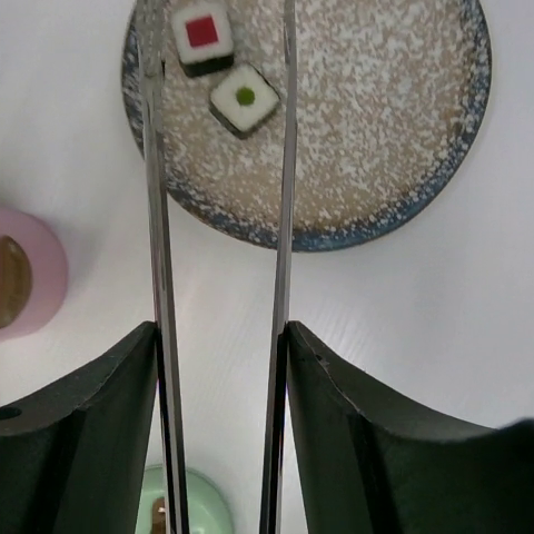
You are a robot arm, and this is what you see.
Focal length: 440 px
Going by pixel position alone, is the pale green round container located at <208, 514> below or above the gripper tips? below
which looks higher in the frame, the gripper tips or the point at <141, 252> the point at <141, 252>
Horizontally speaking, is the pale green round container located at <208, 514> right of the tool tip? no
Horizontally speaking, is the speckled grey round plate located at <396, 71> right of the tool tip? yes
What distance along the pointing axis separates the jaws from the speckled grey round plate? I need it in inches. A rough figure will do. 10 inches
